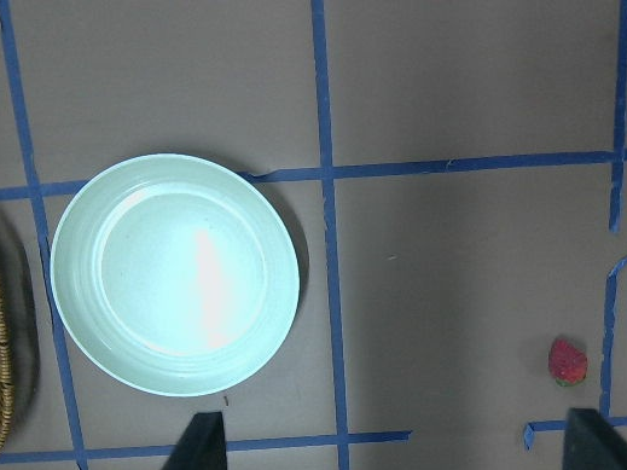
What would you say the width of the pale mint-green plate is? Answer: 196 millimeters.
